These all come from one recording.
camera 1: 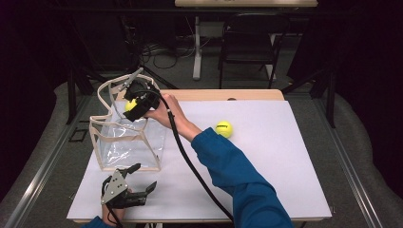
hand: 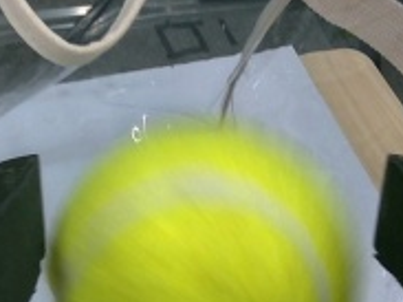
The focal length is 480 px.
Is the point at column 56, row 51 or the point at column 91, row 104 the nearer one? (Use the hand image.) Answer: Looks like the point at column 56, row 51.
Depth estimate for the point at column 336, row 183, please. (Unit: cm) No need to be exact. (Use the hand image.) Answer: Close to 38 cm.
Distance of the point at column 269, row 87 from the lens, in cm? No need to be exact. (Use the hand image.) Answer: 41 cm.
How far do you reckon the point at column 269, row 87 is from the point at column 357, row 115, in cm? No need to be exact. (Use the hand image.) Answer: The distance is about 9 cm.
